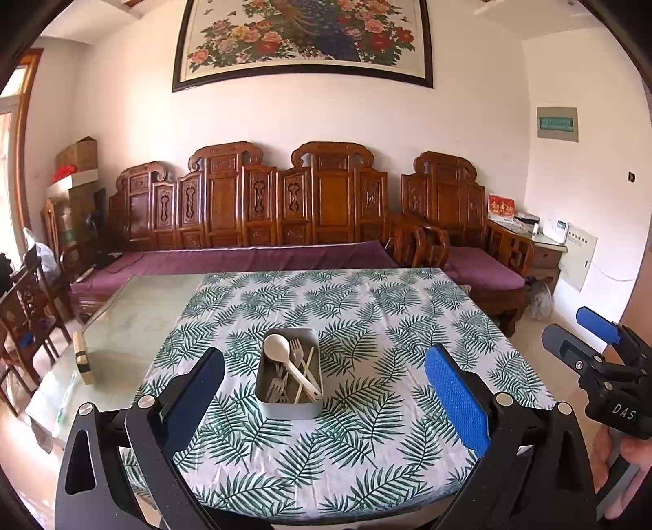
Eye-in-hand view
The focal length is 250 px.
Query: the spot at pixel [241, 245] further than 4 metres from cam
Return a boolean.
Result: false
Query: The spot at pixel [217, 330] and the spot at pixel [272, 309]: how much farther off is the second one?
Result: 0.10 metres
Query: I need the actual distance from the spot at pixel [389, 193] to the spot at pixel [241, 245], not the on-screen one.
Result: 1.03 metres
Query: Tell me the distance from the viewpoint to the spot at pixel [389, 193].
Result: 1.58 metres
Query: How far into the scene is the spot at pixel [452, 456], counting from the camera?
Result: 0.31 metres
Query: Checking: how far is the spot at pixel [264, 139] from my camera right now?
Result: 1.40 metres
